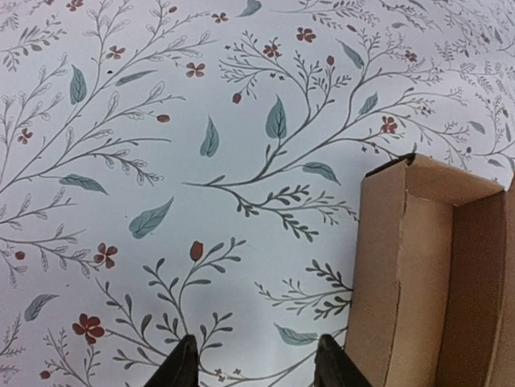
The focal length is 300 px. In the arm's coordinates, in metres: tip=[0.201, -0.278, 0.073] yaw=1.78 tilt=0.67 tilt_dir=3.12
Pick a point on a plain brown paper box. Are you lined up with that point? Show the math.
Plain brown paper box: at (442, 335)
Spot straight below the gripper: (234, 313)
Error right in the image ~ 0.157 m
Error up in the image ~ -0.033 m
Image right, in the arm's axes = (cos(yaw), sin(yaw)) = (cos(1.78), sin(1.78)) = (-0.208, 0.978)
Image up, in the arm's axes = (-sin(yaw), cos(yaw)) = (-0.978, -0.208)
Move = error right * image right + error up * image up = 0.157 * (-0.208, 0.978) + (-0.033) * (-0.978, -0.208) = (0.000, 0.160) m
Goal = tip + move = (0.201, -0.278) + (0.000, 0.160) = (0.201, -0.118) m
Distance to move = sqrt(0.000**2 + 0.160**2) = 0.160 m
Lined up (within 0.02 m)? 0.160 >= 0.02, so no
